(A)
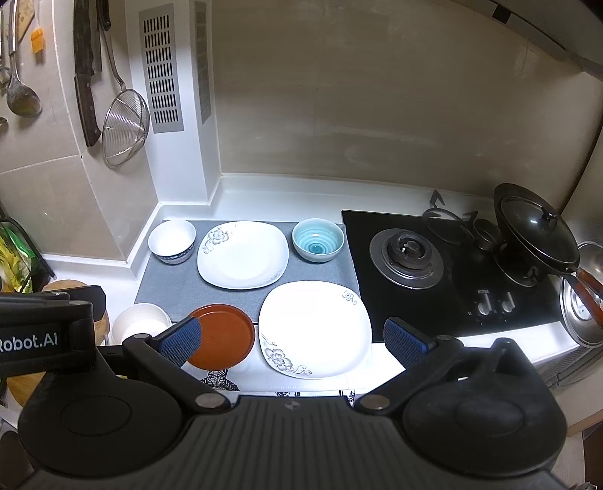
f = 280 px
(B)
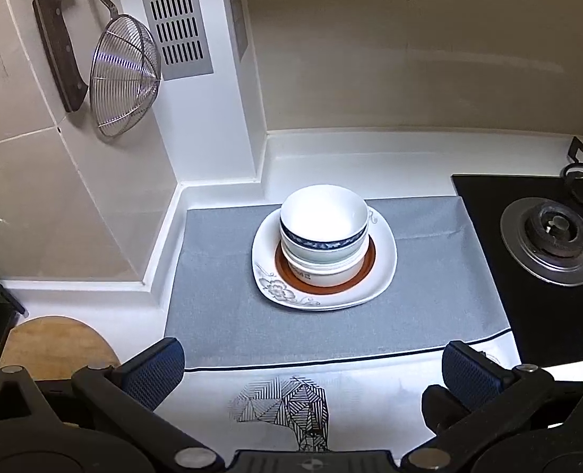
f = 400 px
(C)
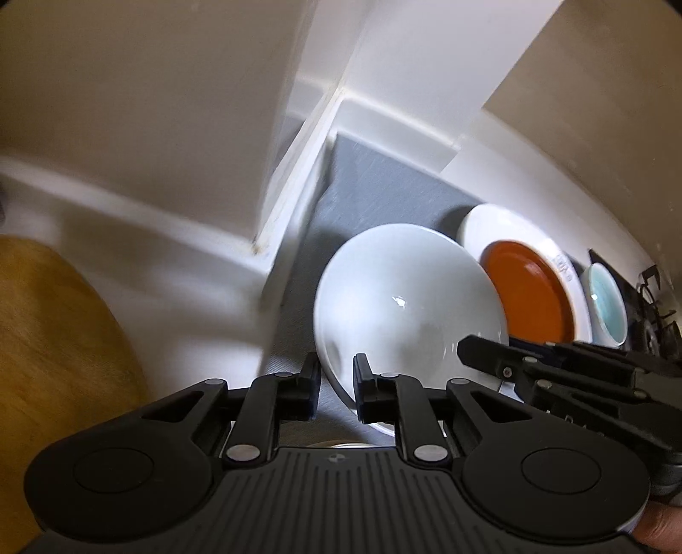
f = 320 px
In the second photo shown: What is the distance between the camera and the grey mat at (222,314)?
55.5 centimeters
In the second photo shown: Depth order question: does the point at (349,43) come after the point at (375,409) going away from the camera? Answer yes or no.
yes
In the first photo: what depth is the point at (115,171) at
46.1 centimeters
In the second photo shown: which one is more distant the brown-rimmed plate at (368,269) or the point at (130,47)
the brown-rimmed plate at (368,269)
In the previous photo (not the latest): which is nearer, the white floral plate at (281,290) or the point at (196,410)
the point at (196,410)
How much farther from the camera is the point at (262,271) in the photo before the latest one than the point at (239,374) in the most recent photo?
36.6 centimeters
